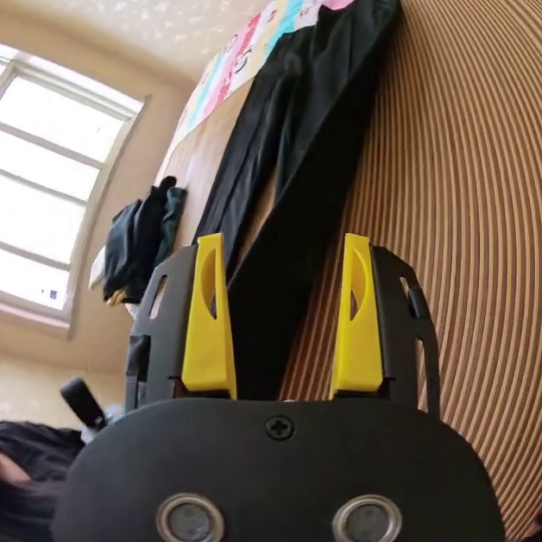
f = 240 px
Q1. please estimate depth for point [444, 156]
Answer in metres. Format: JSON
A1. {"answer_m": 0.19}

Q2. Please tell me the depth of point [425, 156] as seen from the camera. Answer in metres. Format: JSON
A2. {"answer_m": 0.20}

Q3. What distance separates point [337, 274] from the camera in metres? Format: JSON
A3. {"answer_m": 0.27}

Q4. Need depth of point [155, 112] from the camera. Answer in metres. Format: JSON
A4. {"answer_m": 1.54}

Q5. does the camera sit more than 3 m from point [156, 77]
Format: JSON
A5. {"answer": false}

